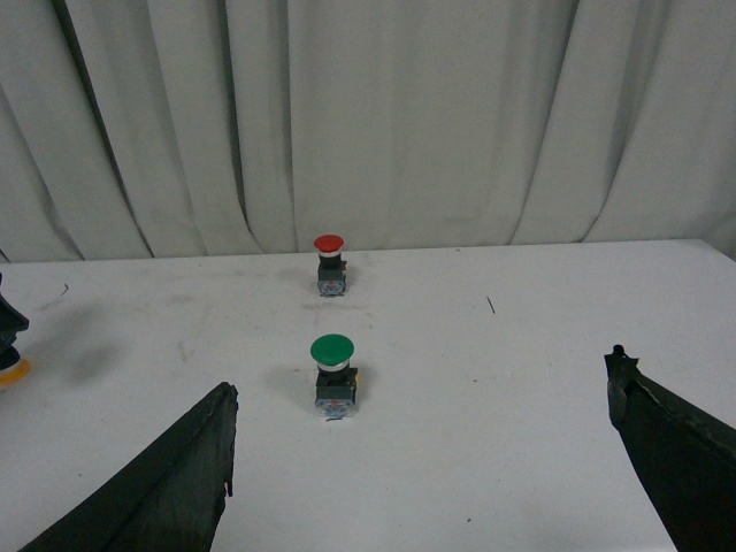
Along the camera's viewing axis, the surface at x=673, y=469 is 3.2 inches out.
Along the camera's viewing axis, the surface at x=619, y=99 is 23.6 inches out.
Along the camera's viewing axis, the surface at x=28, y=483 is 15.2 inches out.
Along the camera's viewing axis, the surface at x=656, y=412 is 3.4 inches out.
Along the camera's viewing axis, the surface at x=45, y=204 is 26.1 inches out.
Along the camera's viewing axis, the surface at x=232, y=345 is 21.0 inches out.
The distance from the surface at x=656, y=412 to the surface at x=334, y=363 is 12.8 inches.
